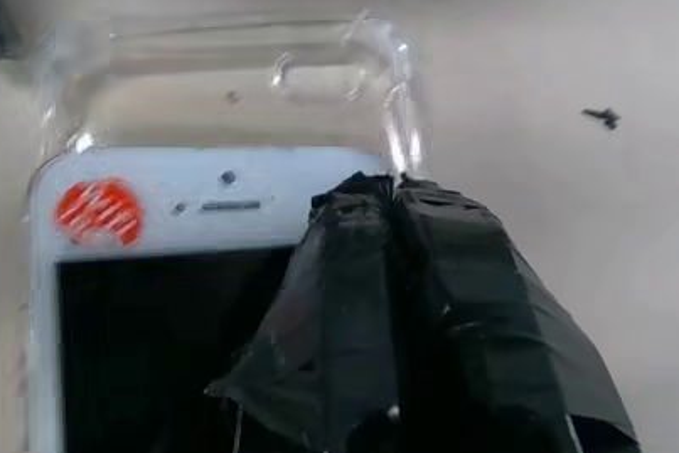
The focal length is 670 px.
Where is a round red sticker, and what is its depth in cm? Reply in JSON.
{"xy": [98, 209], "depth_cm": 8.7}
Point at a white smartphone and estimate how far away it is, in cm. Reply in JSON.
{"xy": [159, 246], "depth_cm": 8.9}
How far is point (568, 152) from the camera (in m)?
0.118
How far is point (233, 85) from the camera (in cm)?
10.8
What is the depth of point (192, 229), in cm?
9.1
